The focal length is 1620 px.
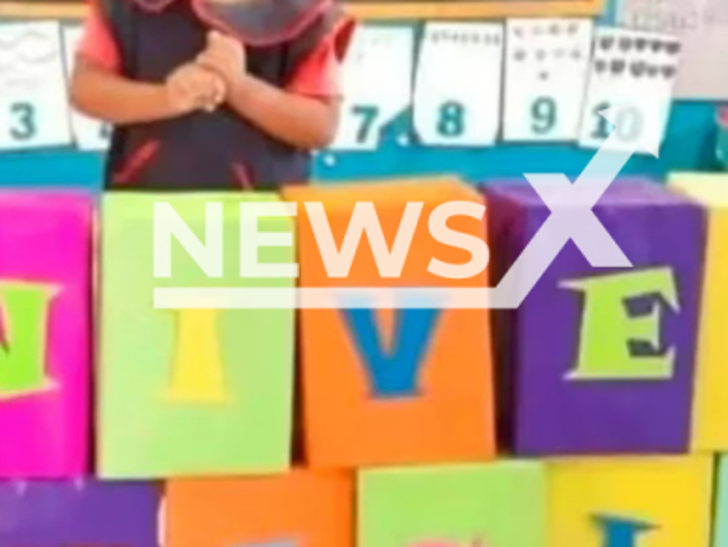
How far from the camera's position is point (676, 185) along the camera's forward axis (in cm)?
154

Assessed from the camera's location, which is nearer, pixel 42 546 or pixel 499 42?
pixel 42 546

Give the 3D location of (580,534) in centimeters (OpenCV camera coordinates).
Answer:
(20, 24, 151)

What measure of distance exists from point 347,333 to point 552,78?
3.05 meters

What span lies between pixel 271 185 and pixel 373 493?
49cm

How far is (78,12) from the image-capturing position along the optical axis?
4234 mm

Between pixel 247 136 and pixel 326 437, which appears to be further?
pixel 247 136

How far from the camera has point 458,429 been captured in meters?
1.45

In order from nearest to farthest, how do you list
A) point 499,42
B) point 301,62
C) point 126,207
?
point 126,207 → point 301,62 → point 499,42

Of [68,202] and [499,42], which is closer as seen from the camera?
[68,202]

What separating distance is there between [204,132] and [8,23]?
2.61 metres

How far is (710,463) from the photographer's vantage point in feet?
4.95

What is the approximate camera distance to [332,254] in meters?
1.40

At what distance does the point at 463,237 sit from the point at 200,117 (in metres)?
0.47

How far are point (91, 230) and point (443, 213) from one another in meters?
0.30

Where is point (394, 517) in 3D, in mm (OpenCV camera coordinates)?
(27, 217, 1451)

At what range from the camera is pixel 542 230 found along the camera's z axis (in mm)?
1425

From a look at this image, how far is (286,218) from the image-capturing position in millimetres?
1397

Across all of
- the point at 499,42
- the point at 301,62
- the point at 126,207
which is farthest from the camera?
the point at 499,42

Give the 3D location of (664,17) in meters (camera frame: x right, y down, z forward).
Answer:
(0.82, -0.70, 4.40)

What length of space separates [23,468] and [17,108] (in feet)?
9.93

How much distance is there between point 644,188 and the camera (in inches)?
59.4

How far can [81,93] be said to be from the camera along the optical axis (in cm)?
180
